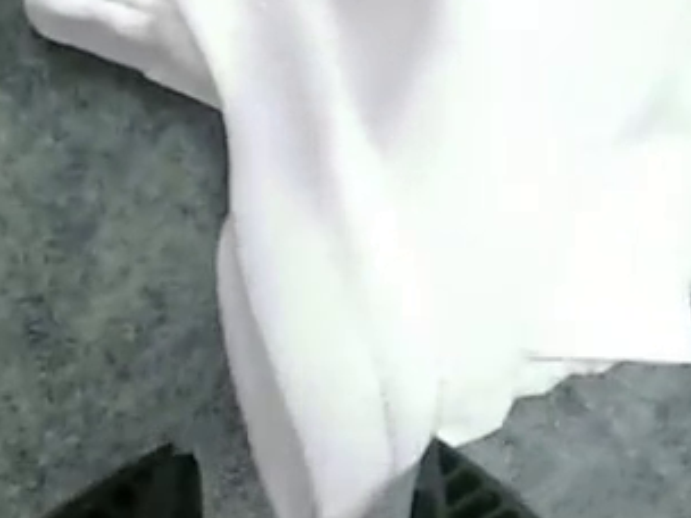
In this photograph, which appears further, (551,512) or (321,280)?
(551,512)

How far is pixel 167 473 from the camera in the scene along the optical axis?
0.125 meters

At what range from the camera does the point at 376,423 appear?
0.134m

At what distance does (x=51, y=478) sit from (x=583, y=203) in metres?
0.092

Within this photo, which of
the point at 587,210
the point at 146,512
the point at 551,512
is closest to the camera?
the point at 146,512

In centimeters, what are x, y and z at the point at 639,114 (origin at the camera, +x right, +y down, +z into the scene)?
(3.8, -1.8, 13.8)

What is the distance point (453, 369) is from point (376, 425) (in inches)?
0.51

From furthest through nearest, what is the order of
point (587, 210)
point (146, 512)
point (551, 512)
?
1. point (551, 512)
2. point (587, 210)
3. point (146, 512)

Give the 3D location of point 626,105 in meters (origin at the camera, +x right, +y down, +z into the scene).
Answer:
(0.035, -0.019, 0.135)

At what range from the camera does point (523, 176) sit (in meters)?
0.130

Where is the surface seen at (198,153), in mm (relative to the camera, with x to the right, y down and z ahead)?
(-22, -16, 156)

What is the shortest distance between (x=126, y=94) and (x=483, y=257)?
0.057 meters

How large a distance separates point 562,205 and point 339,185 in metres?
0.031

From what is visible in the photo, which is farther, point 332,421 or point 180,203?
point 180,203

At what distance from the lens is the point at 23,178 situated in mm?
146

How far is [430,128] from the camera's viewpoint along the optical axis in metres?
0.122

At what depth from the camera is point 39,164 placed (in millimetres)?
147

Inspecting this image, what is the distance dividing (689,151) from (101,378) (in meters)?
0.093

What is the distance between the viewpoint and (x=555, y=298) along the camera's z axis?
0.144m

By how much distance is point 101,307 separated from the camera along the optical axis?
0.515 feet

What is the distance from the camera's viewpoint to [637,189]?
0.476 feet
